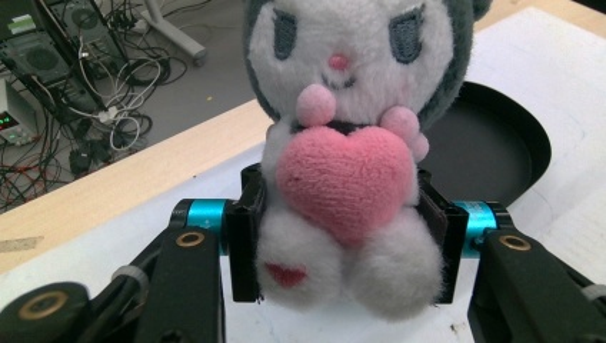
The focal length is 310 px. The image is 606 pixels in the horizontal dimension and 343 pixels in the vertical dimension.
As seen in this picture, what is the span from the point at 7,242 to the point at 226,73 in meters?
1.223

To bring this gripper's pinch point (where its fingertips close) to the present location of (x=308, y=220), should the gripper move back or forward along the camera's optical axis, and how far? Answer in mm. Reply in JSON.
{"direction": "back", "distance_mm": 53}

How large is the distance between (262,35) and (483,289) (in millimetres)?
75

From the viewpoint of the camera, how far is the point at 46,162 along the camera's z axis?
1143mm

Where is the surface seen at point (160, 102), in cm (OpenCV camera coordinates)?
(-59.8, -29.1, 130.0)

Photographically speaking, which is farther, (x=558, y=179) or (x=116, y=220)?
(x=558, y=179)

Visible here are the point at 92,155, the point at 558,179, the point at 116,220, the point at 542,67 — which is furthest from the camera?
the point at 92,155

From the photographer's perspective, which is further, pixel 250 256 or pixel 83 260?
pixel 83 260

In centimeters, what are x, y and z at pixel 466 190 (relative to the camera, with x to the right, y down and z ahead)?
(16.2, 1.9, 30.7)

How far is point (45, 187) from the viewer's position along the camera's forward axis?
108.4 centimetres

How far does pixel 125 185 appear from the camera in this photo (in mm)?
336

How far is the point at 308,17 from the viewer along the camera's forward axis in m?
0.061

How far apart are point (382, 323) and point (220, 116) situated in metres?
0.296

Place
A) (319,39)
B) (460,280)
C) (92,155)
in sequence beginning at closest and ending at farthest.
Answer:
(319,39) < (460,280) < (92,155)

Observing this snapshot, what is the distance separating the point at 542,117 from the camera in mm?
363

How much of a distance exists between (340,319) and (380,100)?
223mm

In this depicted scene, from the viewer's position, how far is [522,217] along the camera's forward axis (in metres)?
0.290

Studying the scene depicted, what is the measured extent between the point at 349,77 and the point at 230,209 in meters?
0.043

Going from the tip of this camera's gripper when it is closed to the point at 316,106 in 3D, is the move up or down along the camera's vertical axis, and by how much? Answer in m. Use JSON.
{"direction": "up", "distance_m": 0.020}

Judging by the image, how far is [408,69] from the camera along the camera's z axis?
2.40 inches

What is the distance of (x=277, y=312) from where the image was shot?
245 millimetres

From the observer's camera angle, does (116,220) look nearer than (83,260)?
No

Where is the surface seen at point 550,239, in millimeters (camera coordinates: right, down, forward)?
(224, 62, 278)

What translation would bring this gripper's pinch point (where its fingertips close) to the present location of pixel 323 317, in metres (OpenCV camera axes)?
(0.007, 0.107, 0.129)

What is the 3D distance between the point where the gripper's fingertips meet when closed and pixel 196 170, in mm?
265

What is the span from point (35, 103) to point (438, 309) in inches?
64.97

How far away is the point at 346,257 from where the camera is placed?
6.1 centimetres
